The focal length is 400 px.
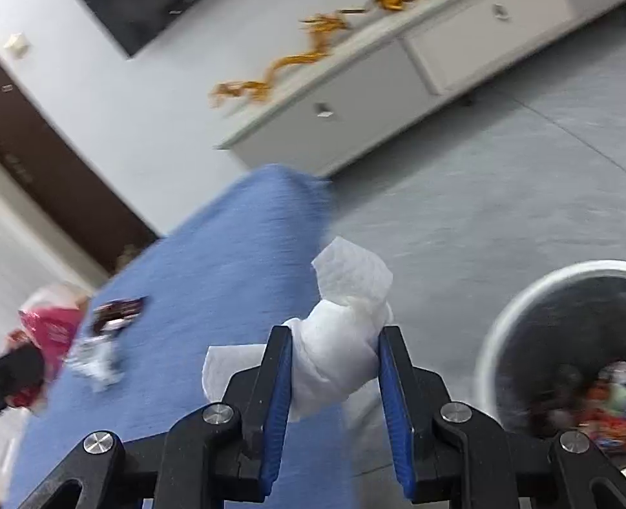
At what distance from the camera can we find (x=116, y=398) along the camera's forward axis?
36.7 centimetres

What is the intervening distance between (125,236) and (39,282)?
66.7 centimetres

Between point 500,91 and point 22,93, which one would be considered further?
point 22,93

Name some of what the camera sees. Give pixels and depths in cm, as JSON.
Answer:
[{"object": "tissue wad", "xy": [342, 344], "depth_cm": 11.0}, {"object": "bin", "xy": [594, 363], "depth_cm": 41.5}]

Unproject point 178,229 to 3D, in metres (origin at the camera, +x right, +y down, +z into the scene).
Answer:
(-0.200, -0.036, 0.568)

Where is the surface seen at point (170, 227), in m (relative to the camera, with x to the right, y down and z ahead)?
(-0.630, -0.113, 1.669)

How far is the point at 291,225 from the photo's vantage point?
1.321 feet

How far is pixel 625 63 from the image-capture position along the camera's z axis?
33.64 inches

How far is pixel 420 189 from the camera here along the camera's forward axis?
3.606ft

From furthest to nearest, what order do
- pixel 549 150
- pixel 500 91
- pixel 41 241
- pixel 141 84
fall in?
1. pixel 41 241
2. pixel 141 84
3. pixel 500 91
4. pixel 549 150

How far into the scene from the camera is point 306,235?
406 millimetres

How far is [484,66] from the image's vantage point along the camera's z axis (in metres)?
1.053

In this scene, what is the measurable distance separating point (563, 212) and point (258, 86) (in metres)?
0.974

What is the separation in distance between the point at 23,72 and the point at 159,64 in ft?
2.059

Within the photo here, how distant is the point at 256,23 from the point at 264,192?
40.60 inches

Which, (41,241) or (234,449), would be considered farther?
(41,241)

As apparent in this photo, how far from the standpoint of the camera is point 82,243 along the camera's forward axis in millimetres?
2368

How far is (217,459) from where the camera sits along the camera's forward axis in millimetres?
70
